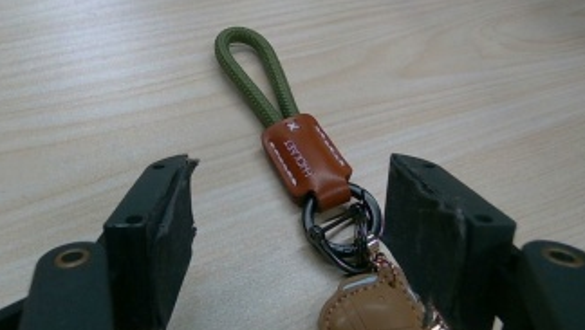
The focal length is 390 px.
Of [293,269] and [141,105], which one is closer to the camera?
[293,269]

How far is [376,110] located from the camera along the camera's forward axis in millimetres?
186

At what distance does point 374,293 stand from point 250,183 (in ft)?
0.19

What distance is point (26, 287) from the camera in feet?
0.37

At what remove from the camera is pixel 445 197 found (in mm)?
81

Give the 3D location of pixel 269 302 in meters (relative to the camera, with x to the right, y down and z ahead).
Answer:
(-0.007, 0.043, 0.124)

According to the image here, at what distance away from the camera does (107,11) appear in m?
0.20

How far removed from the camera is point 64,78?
0.16 m

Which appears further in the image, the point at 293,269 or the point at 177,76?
the point at 177,76

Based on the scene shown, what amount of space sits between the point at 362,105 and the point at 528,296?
131 millimetres

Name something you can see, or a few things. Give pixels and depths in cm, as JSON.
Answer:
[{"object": "tan leather charm", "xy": [381, 321], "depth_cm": 12.0}, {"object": "keychain", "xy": [300, 163], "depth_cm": 14.5}]

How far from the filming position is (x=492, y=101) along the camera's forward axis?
0.20 meters

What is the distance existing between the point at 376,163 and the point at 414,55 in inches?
3.30

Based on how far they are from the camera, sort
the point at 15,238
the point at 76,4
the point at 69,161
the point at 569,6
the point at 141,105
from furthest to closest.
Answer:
the point at 569,6, the point at 76,4, the point at 141,105, the point at 69,161, the point at 15,238

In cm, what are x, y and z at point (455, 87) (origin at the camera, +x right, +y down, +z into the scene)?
(8.3, -4.0, 20.6)

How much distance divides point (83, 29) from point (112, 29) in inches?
0.55

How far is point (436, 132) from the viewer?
18.4 centimetres

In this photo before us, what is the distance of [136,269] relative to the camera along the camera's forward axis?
66mm
